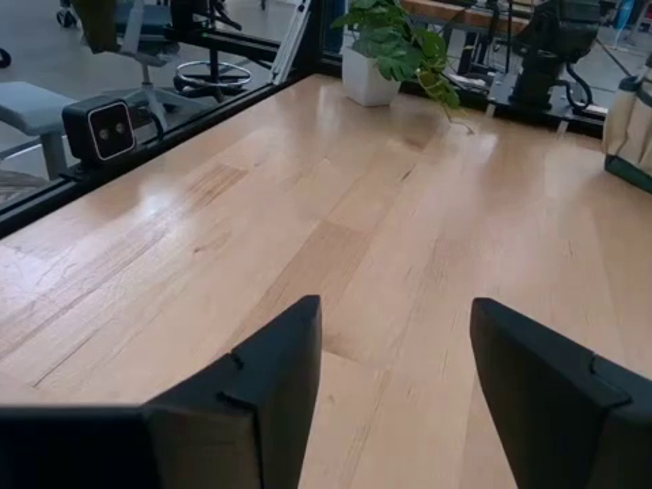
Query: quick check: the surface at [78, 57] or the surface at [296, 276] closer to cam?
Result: surface at [296, 276]
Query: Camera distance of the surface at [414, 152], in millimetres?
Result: 501
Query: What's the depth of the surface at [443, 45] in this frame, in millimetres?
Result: 581
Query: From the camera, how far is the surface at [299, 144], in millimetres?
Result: 490
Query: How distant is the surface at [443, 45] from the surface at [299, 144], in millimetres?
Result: 263
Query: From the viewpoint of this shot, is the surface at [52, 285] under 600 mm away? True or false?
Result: True.
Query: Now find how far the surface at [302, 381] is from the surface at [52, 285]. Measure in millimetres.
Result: 257
